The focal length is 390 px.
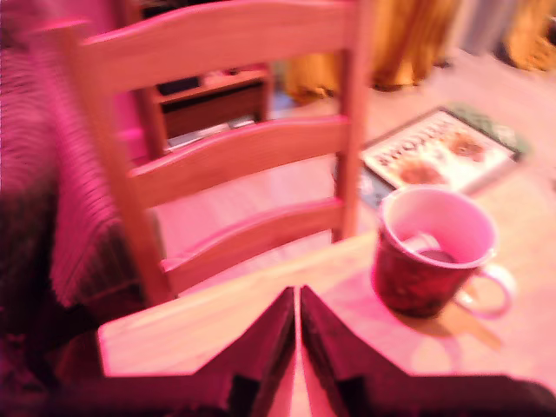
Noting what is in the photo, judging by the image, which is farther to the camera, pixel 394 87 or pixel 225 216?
pixel 394 87

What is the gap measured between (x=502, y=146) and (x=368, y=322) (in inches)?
67.74

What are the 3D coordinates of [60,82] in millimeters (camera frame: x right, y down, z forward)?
(-437, -257, 782)

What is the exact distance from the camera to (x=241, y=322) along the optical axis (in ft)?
1.027

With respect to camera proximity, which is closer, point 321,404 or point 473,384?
point 473,384

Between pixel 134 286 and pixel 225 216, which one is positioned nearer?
pixel 134 286

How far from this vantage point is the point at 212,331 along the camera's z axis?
12.10 inches

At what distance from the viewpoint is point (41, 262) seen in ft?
2.123

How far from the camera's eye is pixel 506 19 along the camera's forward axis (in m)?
2.184

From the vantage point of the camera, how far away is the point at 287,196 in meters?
1.463

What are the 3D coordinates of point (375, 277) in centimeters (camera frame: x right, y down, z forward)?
(7.9, 5.4, 32.6)

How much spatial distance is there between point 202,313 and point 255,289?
48 mm

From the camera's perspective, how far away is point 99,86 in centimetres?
34.6

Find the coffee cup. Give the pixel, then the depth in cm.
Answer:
(433, 250), 32.8 cm

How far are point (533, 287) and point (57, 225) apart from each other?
0.648m

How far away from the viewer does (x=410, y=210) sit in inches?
12.73

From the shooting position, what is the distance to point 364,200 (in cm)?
147.9

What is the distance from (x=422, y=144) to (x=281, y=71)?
2.342 feet
